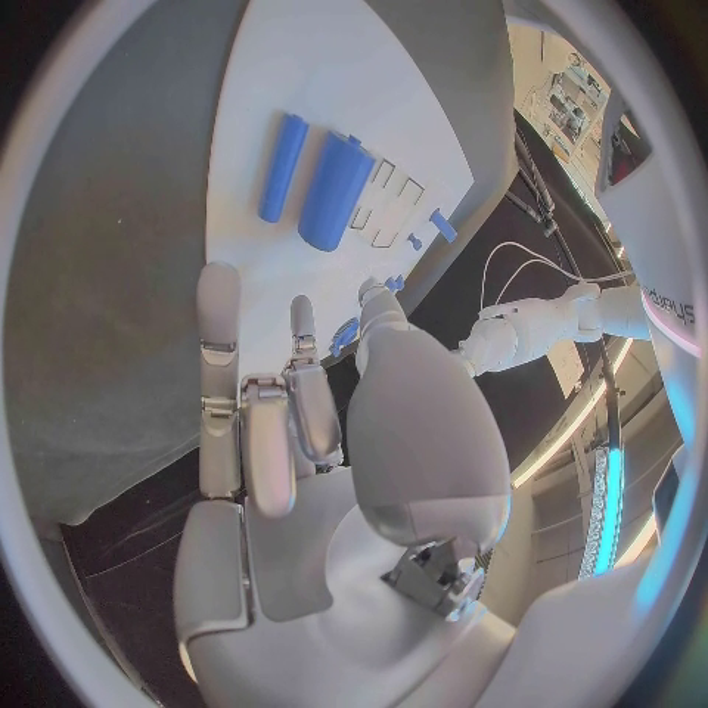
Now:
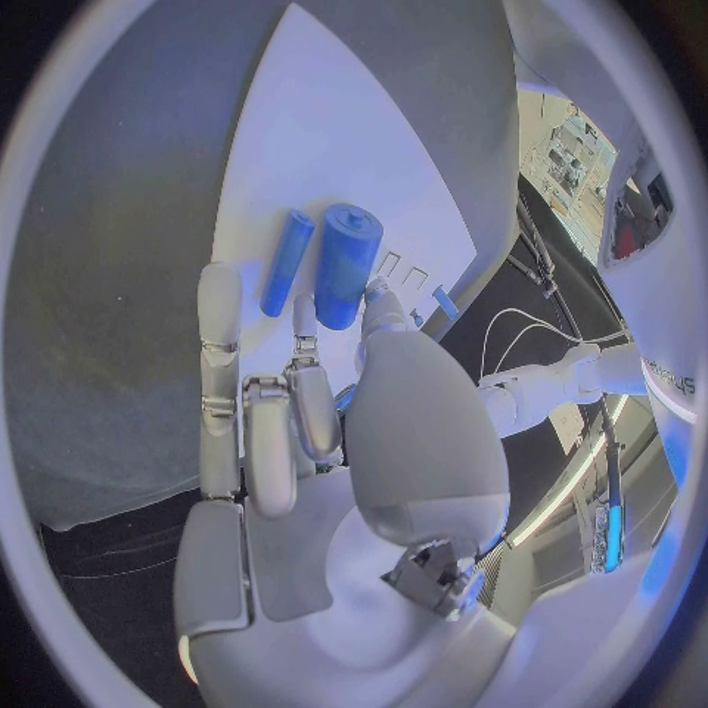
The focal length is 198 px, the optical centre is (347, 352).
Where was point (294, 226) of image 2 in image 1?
[289, 125]
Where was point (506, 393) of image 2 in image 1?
[507, 323]
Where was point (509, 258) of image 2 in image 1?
[508, 195]
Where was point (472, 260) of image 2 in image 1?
[470, 187]
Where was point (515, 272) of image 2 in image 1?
[515, 209]
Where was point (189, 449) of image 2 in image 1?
[196, 395]
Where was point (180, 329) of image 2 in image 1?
[180, 252]
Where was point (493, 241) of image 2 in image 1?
[491, 170]
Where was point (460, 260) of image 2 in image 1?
[458, 184]
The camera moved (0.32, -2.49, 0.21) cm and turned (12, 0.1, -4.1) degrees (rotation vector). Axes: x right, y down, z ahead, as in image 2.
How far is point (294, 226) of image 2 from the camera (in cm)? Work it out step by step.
Match in image 1: (289, 125)
Lens distortion: too large to triangulate
Depth by eye ≈ 8.1 cm
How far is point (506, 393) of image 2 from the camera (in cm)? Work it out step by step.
Match in image 1: (507, 323)
Lens distortion: too large to triangulate
Depth by eye ≈ 31.4 cm
